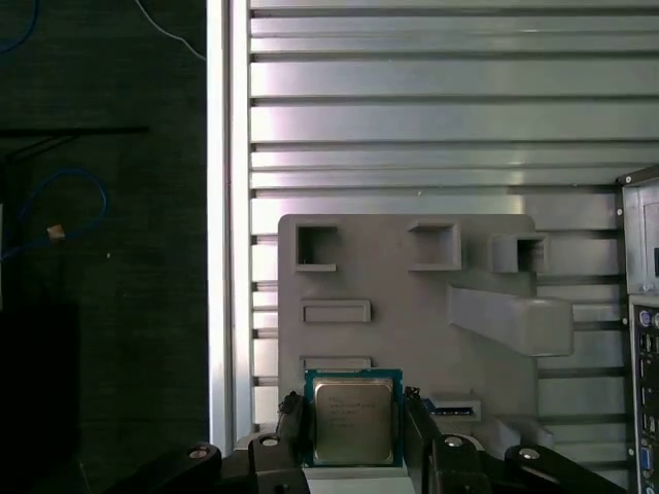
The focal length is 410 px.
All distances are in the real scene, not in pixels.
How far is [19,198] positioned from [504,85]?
135.6 centimetres

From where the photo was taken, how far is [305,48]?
35.5 cm

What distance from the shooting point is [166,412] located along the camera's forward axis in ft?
3.81

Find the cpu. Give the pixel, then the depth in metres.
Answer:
(352,420), 0.149 metres

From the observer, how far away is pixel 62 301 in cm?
117.4

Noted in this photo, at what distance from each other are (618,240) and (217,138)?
1.178 ft

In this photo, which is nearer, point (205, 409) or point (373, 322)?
point (373, 322)

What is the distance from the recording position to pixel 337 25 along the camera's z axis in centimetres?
35.6

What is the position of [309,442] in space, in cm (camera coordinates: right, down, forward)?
(-0.7, 6.9, 14.7)

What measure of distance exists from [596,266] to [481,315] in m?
0.16

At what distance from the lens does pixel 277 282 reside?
1.114 ft

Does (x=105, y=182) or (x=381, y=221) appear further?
(x=105, y=182)

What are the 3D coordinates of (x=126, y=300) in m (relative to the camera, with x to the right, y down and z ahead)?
(-0.594, 0.140, 1.179)

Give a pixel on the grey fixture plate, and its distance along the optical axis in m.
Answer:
(412, 329), 0.339 m

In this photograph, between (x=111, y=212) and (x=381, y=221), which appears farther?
(x=111, y=212)

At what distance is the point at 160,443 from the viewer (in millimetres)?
1158

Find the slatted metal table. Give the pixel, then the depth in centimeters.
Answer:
(412,103), 35.5 centimeters

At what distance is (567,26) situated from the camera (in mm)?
359

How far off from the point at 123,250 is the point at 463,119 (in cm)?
111.0

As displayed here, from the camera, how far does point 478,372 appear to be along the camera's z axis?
0.34 metres
